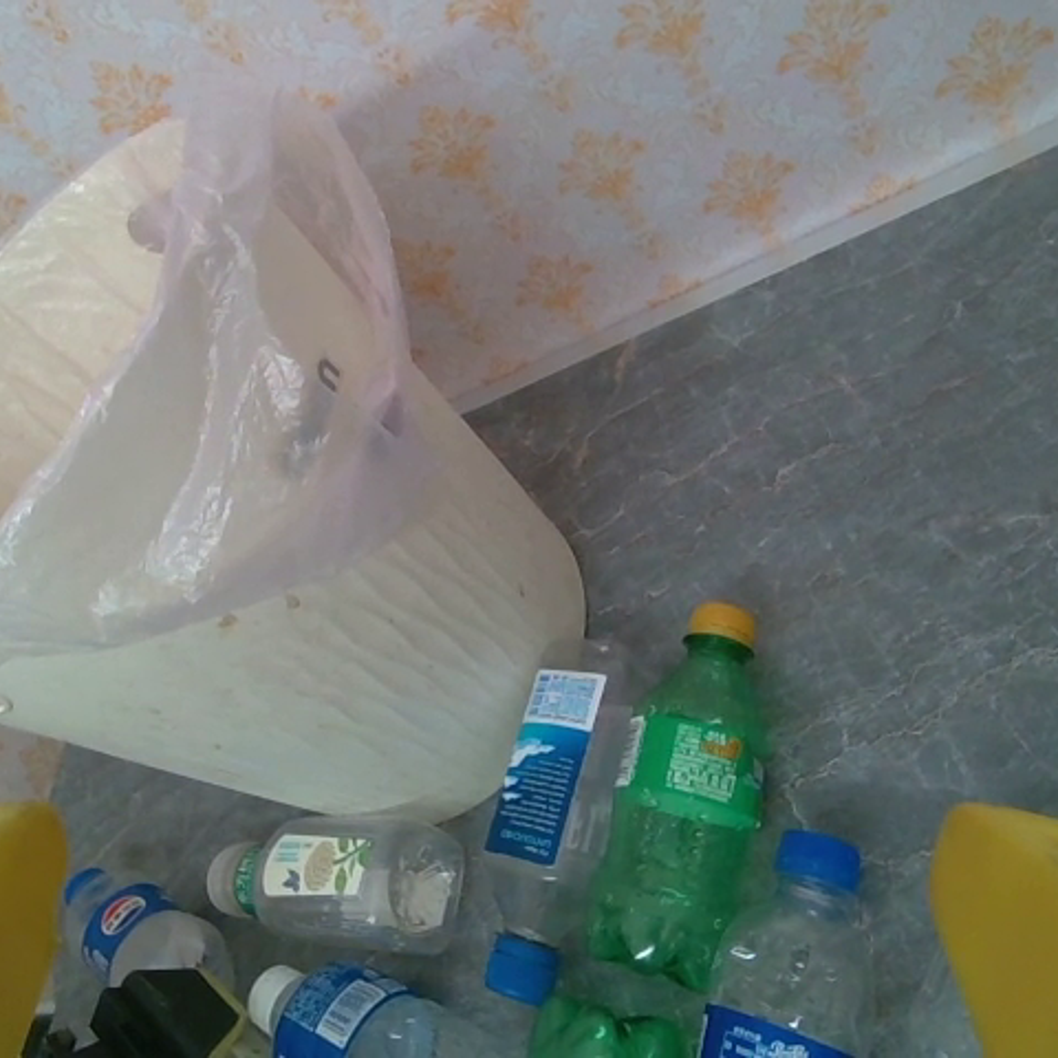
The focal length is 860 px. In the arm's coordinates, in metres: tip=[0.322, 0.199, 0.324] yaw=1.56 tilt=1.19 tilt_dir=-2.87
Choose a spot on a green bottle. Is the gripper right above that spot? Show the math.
Green bottle: pixel (677, 816)
Spot straight below the gripper: below the picture
Gap right in the picture ≈ -0.086 m
Gap up in the picture ≈ 0.088 m
Picture right, in the arm's axes = (cos(yaw), sin(yaw)) = (cos(1.56), sin(1.56)) = (0.011, 1.000)
Picture up, in the arm's axes = (-sin(yaw), cos(yaw)) = (-1.000, 0.011)
Move = gap right · picture right + gap up · picture up = -0.086 · (0.011, 1.000) + 0.088 · (-1.000, 0.011) = (-0.089, -0.085) m
Goal = tip + move = (0.322, 0.199) + (-0.089, -0.085) = (0.233, 0.114) m
Distance to move = √((-0.089)² + (-0.085)²) = 0.123 m
Lined up (within 0.02 m)? 0.123 ≥ 0.02, so no
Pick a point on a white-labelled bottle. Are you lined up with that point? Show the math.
White-labelled bottle: pixel (347, 878)
Spot straight below the gripper: below the picture
Gap right in the picture ≈ -0.252 m
Gap up in the picture ≈ 0.086 m
Picture right, in the arm's axes = (cos(yaw), sin(yaw)) = (cos(1.56), sin(1.56)) = (0.011, 1.000)
Picture up, in the arm's axes = (-sin(yaw), cos(yaw)) = (-1.000, 0.011)
Move = gap right · picture right + gap up · picture up = -0.252 · (0.011, 1.000) + 0.086 · (-1.000, 0.011) = (-0.089, -0.251) m
Goal = tip + move = (0.322, 0.199) + (-0.089, -0.251) = (0.233, -0.052) m
Distance to move = √((-0.089)² + (-0.251)²) = 0.266 m
Lined up (within 0.02 m)? 0.266 ≥ 0.02, so no
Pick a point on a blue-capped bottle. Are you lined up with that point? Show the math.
Blue-capped bottle: pixel (787, 937)
Spot straight below the gripper: below the picture
Gap right in the picture ≈ -0.054 m
Gap up in the picture ≈ 0.041 m
Picture right, in the arm's axes = (cos(yaw), sin(yaw)) = (cos(1.56), sin(1.56)) = (0.011, 1.000)
Picture up, in the arm's axes = (-sin(yaw), cos(yaw)) = (-1.000, 0.011)
Move = gap right · picture right + gap up · picture up = -0.054 · (0.011, 1.000) + 0.041 · (-1.000, 0.011) = (-0.042, -0.054) m
Goal = tip + move = (0.322, 0.199) + (-0.042, -0.054) = (0.280, 0.145) m
Distance to move = √((-0.042)² + (-0.054)²) = 0.068 m
Lined up (within 0.02 m)? 0.068 ≥ 0.02, so no
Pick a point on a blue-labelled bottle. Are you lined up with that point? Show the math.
Blue-labelled bottle: pixel (556, 772)
Spot straight below the gripper: below the picture
Gap right in the picture ≈ -0.141 m
Gap up in the picture ≈ 0.118 m
Picture right, in the arm's axes = (cos(yaw), sin(yaw)) = (cos(1.56), sin(1.56)) = (0.011, 1.000)
Picture up, in the arm's axes = (-sin(yaw), cos(yaw)) = (-1.000, 0.011)
Move = gap right · picture right + gap up · picture up = -0.141 · (0.011, 1.000) + 0.118 · (-1.000, 0.011) = (-0.120, -0.140) m
Goal = tip + move = (0.322, 0.199) + (-0.120, -0.140) = (0.202, 0.059) m
Distance to move = √((-0.120)² + (-0.140)²) = 0.184 m
Lined up (within 0.02 m)? 0.184 ≥ 0.02, so no
